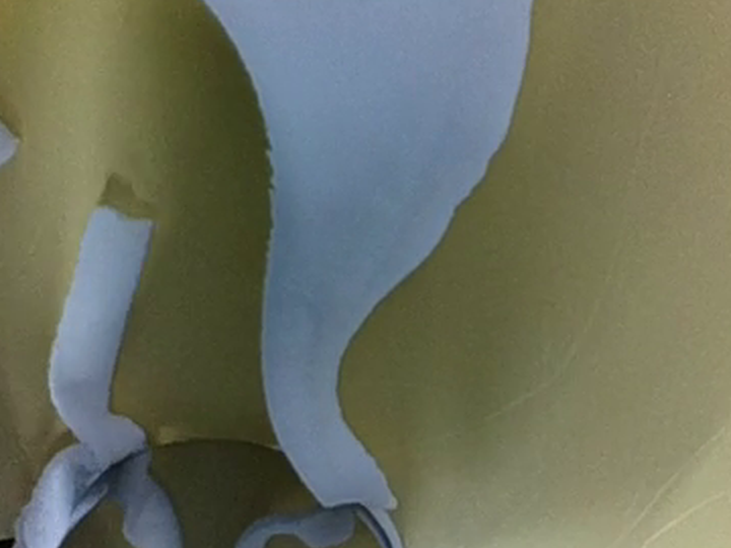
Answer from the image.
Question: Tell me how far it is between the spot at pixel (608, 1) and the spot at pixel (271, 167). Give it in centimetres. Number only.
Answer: 4.2

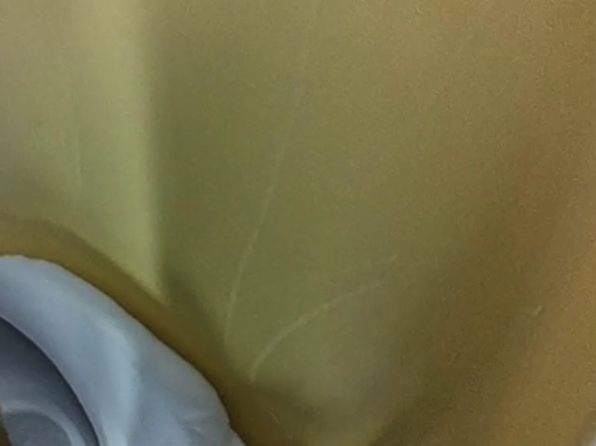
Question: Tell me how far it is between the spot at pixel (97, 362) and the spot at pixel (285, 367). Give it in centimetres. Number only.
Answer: 3.0

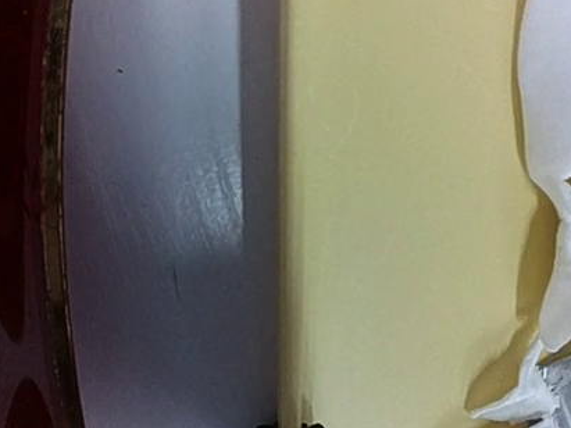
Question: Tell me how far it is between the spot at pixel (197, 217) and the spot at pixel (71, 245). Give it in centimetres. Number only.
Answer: 2.2

